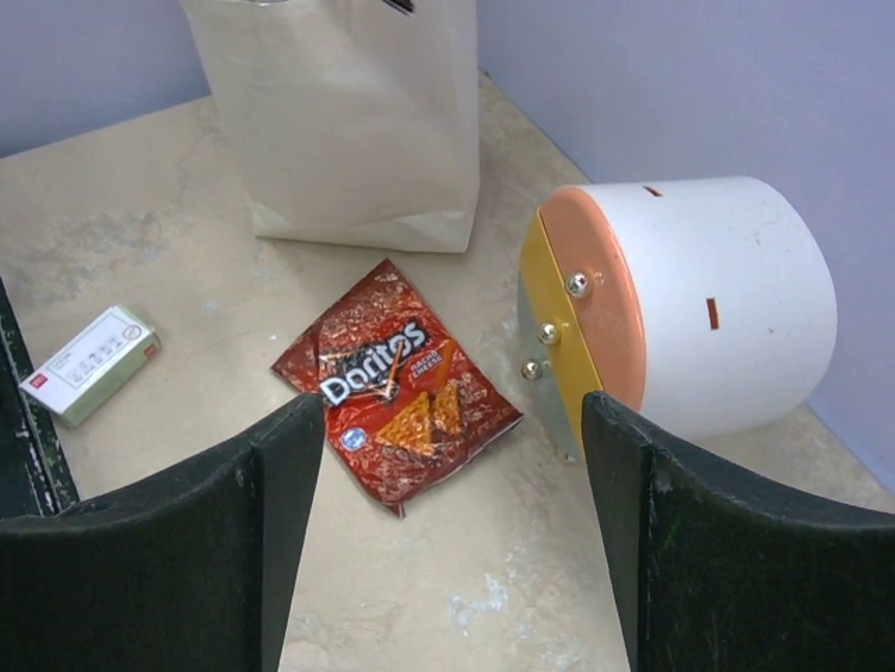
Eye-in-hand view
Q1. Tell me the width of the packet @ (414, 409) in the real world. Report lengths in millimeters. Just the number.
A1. 224

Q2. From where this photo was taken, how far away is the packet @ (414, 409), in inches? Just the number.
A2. 22.0

